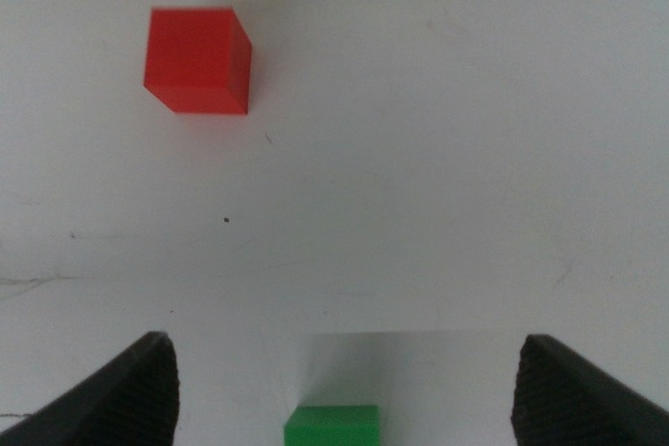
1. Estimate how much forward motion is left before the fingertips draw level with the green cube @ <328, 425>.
Approximately 14.8 cm.
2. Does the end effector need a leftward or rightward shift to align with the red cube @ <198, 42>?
Left.
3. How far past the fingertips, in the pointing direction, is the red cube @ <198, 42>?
Approximately 24.3 cm.
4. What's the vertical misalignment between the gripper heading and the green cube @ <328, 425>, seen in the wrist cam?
13.6 cm down.
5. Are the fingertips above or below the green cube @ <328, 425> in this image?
Above.
